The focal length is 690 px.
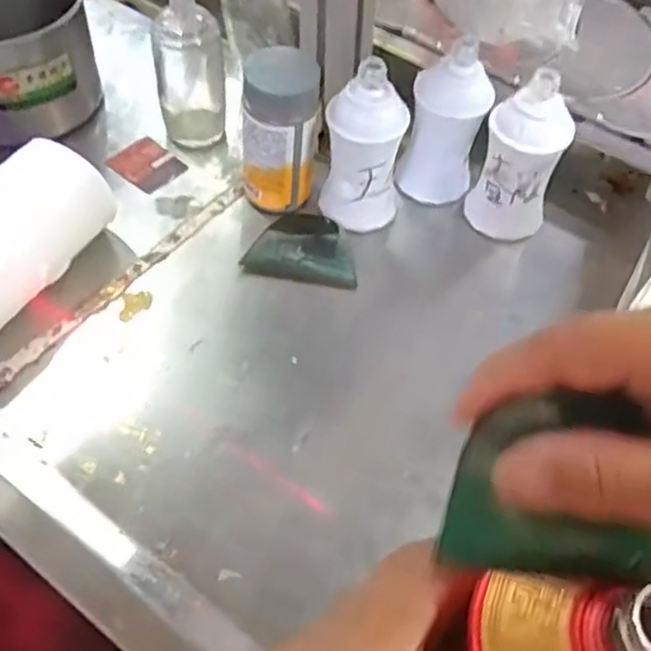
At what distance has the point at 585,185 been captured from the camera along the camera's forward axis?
1.855 feet

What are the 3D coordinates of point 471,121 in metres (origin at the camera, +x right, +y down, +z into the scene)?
(0.106, -0.147, 0.510)

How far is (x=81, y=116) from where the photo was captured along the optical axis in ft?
1.946

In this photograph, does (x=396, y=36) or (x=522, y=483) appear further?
(x=396, y=36)

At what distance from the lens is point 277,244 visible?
51.1 centimetres

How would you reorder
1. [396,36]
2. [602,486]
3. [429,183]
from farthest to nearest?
[396,36], [429,183], [602,486]

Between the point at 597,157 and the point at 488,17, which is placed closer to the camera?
the point at 488,17

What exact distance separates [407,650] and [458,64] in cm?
39.1

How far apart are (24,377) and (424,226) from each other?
31.6 cm

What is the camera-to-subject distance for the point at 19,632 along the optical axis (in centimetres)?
61.3

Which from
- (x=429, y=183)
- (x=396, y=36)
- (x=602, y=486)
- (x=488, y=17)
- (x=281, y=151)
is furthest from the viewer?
(x=396, y=36)

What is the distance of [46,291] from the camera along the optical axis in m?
0.471

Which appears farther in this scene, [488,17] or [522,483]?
[488,17]

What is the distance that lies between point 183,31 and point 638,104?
0.374 m

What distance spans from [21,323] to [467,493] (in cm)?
35.3

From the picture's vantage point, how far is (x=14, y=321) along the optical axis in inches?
18.05

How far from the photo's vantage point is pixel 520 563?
0.210 m

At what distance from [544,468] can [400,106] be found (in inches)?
13.16

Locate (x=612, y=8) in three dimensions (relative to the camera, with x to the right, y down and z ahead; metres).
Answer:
(0.266, -0.293, 0.659)

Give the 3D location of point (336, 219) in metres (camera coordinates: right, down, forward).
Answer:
(0.008, -0.079, 0.520)

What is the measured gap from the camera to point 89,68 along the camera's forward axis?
1.916 ft

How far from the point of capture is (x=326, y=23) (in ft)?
1.637

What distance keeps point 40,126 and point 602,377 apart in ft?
1.719
